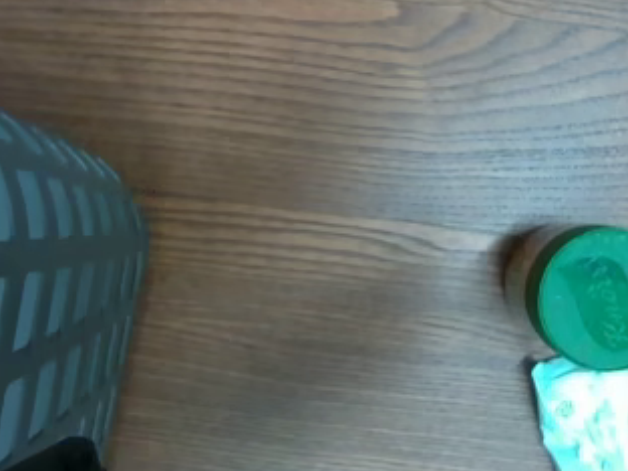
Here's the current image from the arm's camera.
1. camera to the spot at (451, 238) distance pls
(in m) A rough figure will do. Reply in plain English.
The range from the camera to the spot at (451, 238) is 0.36 metres.
2. What's the distance between the spot at (216, 15) and the spot at (482, 274) in m? A rough figure will do. Reply in plain English.
The spot at (482, 274) lies at a distance from the spot at (216, 15) of about 0.21 metres.
3. Check: the spot at (554, 91) nearer than 0.5 metres to camera?
yes
4. Tell me how far into the scene the spot at (216, 15) sits, measured from the camera. (in m) A rough figure will do. Reply in plain English.
The distance from the camera to the spot at (216, 15) is 0.38 metres.
5. what depth is the spot at (139, 11) at
(in m) A rough figure will do. Reply in plain English.
The spot at (139, 11) has a depth from the camera of 0.38 metres.
6. Along the viewing direction, how far away is the spot at (91, 57) in m? A rough figure will do. Reply in plain English.
The camera is separated from the spot at (91, 57) by 0.38 metres.
7. More than 0.2 metres between the camera and the spot at (482, 274)?
yes
